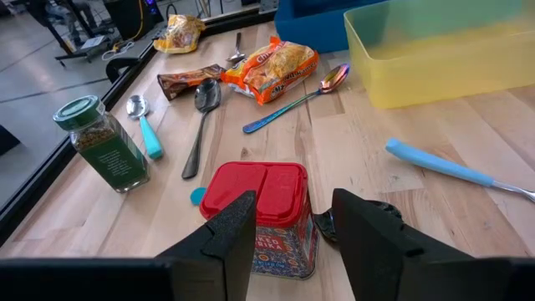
the depth move for the iridescent spoon at column 333, row 79 to reach the blue-handled utensil at column 410, row 154, relative to the camera, is closer
The horizontal direction the blue-handled utensil at column 410, row 154 must move in the image to reach the orange noodle packet at column 276, row 68 is left.
Taking the green-capped herb jar at column 101, row 140 as reference, the blue-handled utensil at column 410, row 154 appears on the right side in the photo.
If the robot picked up the iridescent spoon at column 333, row 79, it would carry it to the green-capped herb jar at column 101, row 140 by moving it to the left in the frame.
In image terms, the vertical direction the orange noodle packet at column 276, row 68 must move to reach the blue-handled utensil at column 410, row 154 is down.
Sliding the green-capped herb jar at column 101, row 140 over to the orange noodle packet at column 276, row 68 would move it in the image in this vertical direction: up.
For the blue-handled utensil at column 410, row 154 versus the iridescent spoon at column 333, row 79 in the camera frame, the vertical direction is down.
